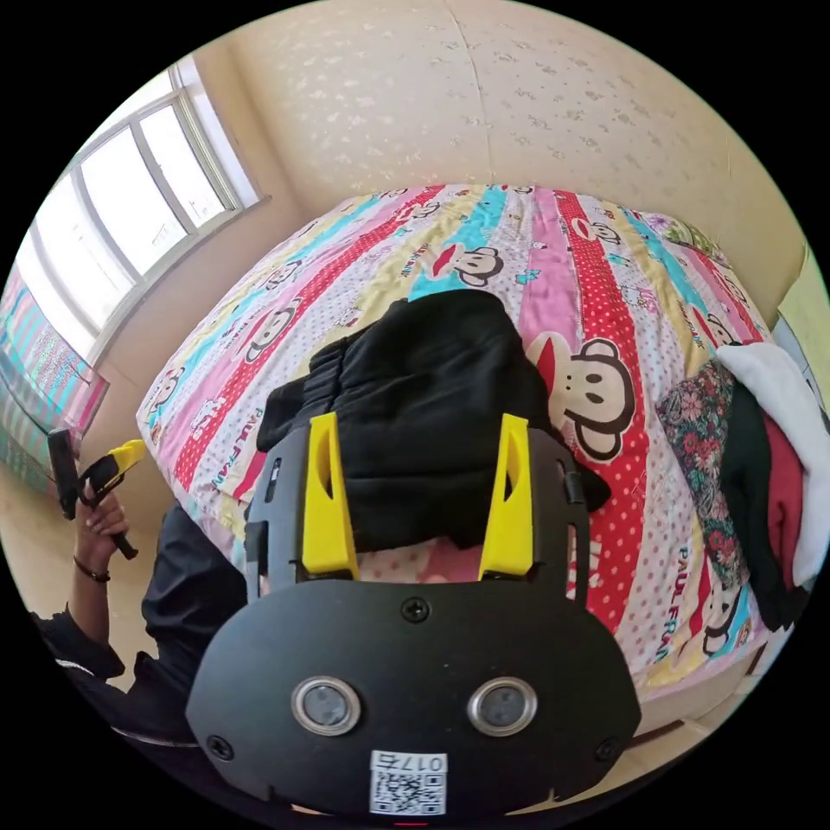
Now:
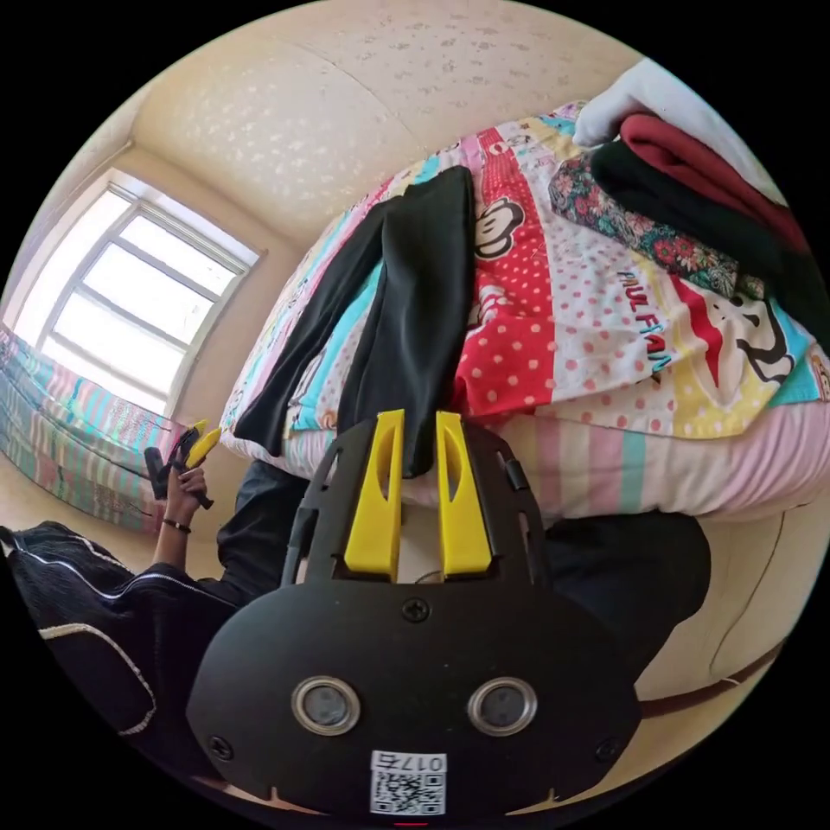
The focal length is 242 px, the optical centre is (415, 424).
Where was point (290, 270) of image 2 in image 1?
[285, 233]
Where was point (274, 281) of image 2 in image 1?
[261, 236]
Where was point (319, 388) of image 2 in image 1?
hidden
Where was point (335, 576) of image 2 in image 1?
on the gripper
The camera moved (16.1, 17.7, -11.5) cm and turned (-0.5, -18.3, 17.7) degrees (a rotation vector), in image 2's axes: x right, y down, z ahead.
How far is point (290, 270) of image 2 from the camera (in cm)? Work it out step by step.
In image 1: (285, 233)
Lens distortion: too large to triangulate
Depth ≈ 145.1 cm
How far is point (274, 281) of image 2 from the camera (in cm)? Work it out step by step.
In image 1: (261, 236)
Lens distortion: too large to triangulate
Depth ≈ 136.5 cm
